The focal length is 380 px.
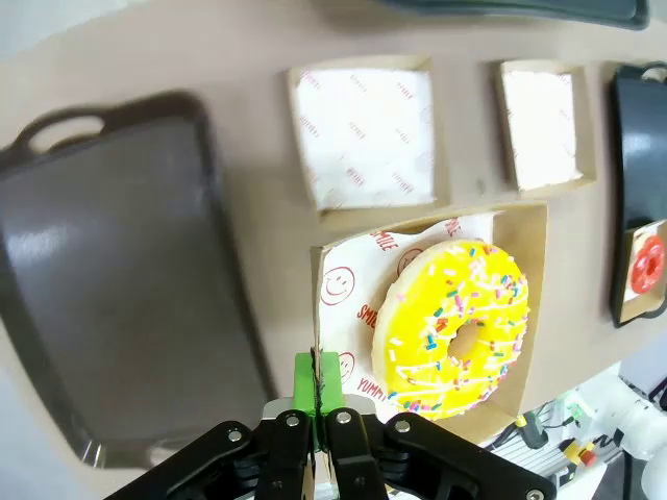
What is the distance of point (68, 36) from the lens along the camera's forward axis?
0.829 ft

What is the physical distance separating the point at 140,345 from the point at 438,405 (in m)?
0.303

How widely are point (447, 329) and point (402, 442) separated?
0.271 ft

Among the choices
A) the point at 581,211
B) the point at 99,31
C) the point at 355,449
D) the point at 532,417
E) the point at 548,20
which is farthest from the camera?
the point at 532,417

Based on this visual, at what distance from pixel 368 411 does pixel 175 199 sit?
0.904 ft

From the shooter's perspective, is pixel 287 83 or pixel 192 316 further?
pixel 192 316

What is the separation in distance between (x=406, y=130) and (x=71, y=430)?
0.516 m

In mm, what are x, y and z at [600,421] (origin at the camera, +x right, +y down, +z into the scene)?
(591, 367, 622)

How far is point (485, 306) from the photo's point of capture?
16.8cm

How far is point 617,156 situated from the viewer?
1.281ft

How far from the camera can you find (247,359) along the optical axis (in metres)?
0.371

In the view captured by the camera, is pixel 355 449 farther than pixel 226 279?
No

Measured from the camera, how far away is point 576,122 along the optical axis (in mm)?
372

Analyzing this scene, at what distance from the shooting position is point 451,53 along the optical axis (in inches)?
12.88

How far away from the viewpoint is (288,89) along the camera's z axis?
312 mm

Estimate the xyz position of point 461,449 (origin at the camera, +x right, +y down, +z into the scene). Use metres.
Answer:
(0.032, 0.049, 0.082)

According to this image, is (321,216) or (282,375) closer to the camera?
(321,216)

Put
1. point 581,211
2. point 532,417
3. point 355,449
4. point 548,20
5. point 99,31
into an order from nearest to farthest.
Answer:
point 355,449 → point 99,31 → point 548,20 → point 581,211 → point 532,417

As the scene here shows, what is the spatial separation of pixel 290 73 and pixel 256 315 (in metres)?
0.230

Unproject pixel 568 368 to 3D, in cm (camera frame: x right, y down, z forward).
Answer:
(36.3, 17.5, 48.3)

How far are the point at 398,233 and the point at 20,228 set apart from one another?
0.371 metres

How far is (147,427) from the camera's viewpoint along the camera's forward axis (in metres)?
0.372

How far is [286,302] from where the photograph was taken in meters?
0.365
